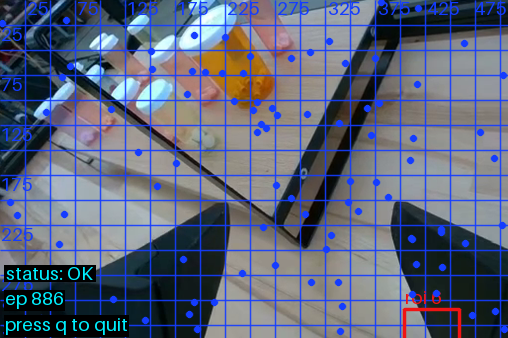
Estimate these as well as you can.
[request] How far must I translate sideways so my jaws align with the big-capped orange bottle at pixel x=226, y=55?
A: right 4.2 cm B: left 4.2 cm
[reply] B
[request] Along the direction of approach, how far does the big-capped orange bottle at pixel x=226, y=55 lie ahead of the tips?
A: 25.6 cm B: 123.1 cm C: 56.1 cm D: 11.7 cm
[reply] D
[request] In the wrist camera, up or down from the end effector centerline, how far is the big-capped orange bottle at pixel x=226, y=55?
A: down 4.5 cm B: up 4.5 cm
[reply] B
